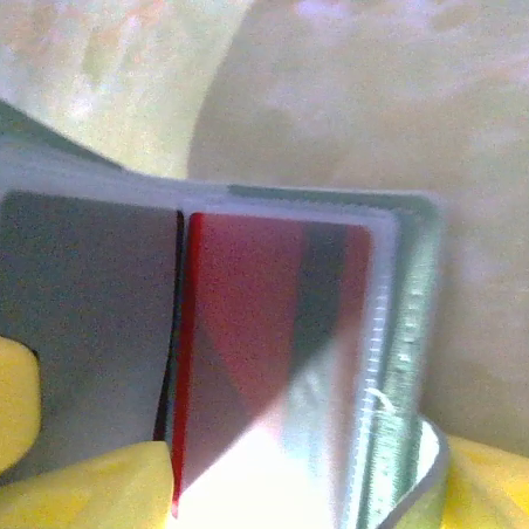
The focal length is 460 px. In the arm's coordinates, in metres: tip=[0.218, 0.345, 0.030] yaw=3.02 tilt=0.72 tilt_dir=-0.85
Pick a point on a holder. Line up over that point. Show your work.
Holder: pixel (413, 294)
Going straight down, the gripper lands at: (329, 440)
Error right in the image: about 0.020 m
Error up in the image: about 0.034 m
Image right, in the arm's axes = (cos(yaw), sin(yaw)) = (cos(3.02), sin(3.02)) = (-0.993, 0.121)
Image up, in the arm's axes = (-sin(yaw), cos(yaw)) = (-0.121, -0.993)
Move = error right * image right + error up * image up = 0.020 * (-0.993, 0.121) + 0.034 * (-0.121, -0.993) = (-0.024, -0.031) m
Goal = tip + move = (0.218, 0.345) + (-0.024, -0.031) = (0.194, 0.314) m
Distance to move = sqrt((-0.024)^2 + (-0.031)^2) = 0.039 m
Lined up before moving (within 0.02 m)? 0.039 >= 0.02, so no
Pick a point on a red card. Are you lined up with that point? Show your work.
Red card: pixel (262, 304)
Going straight down, the gripper lands at: (329, 440)
Error right in the image: about -0.017 m
Error up in the image: about 0.031 m
Image right, in the arm's axes = (cos(yaw), sin(yaw)) = (cos(3.02), sin(3.02)) = (-0.993, 0.121)
Image up, in the arm's axes = (-sin(yaw), cos(yaw)) = (-0.121, -0.993)
Move = error right * image right + error up * image up = -0.017 * (-0.993, 0.121) + 0.031 * (-0.121, -0.993) = (0.013, -0.033) m
Goal = tip + move = (0.218, 0.345) + (0.013, -0.033) = (0.231, 0.312) m
Distance to move = sqrt(0.013^2 + (-0.033)^2) = 0.035 m
Lined up (within 0.02 m)? 0.035 >= 0.02, so no
